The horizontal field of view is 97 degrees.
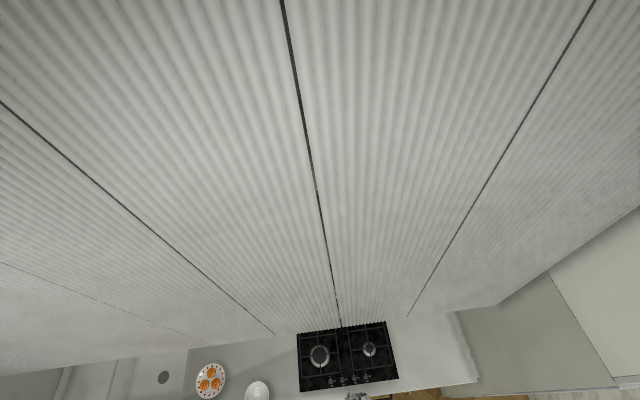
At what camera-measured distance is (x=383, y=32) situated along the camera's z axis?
0.28 metres

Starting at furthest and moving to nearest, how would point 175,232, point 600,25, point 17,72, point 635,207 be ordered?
point 635,207, point 175,232, point 600,25, point 17,72

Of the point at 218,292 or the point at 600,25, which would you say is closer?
the point at 600,25

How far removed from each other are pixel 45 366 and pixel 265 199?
1611mm

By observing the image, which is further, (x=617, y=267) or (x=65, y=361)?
(x=65, y=361)

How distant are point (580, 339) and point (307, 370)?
4.484ft

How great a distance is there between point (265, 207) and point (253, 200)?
0.03 metres

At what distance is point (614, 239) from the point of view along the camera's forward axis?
2.355 feet

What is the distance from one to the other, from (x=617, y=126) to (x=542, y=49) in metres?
0.24

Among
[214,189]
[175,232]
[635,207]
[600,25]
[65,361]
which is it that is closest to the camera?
[600,25]

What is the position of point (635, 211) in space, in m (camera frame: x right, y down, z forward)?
(0.736, 0.027, 0.659)

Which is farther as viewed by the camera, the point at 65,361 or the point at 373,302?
the point at 65,361

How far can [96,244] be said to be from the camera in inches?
20.75

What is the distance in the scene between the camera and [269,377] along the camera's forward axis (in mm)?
1727

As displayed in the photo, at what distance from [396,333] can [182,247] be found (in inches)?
64.11

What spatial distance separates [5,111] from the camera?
0.30 m

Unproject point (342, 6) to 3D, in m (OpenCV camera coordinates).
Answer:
(0.020, -0.175, 0.256)

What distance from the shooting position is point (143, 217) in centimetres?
47.2

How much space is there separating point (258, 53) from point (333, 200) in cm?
27.1

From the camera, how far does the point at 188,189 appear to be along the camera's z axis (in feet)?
1.41

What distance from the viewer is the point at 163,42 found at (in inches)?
10.31

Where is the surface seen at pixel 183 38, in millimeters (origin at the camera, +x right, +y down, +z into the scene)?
(-126, -149, 260)

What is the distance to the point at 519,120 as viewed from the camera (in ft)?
1.28
